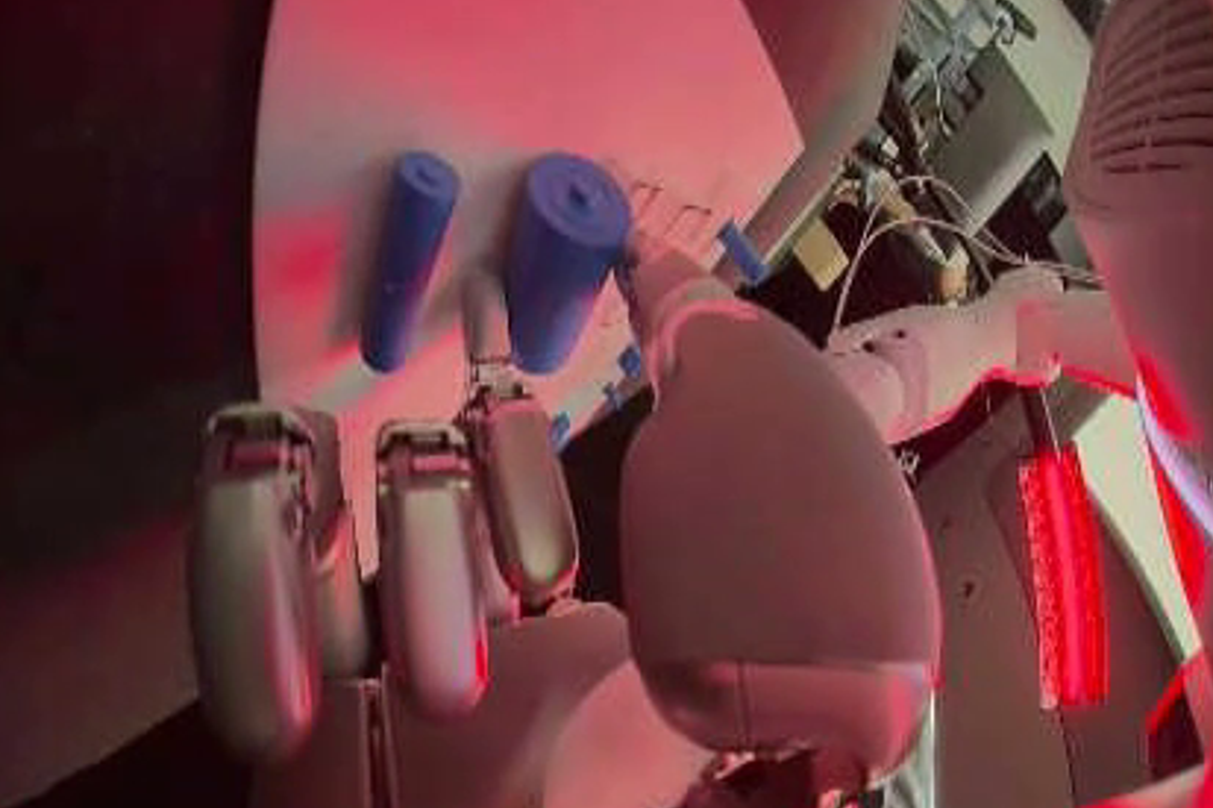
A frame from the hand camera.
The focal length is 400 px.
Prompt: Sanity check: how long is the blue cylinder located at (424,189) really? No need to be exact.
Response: About 5 cm, I think.

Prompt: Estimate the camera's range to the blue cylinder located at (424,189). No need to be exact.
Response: Estimated at 7 cm.

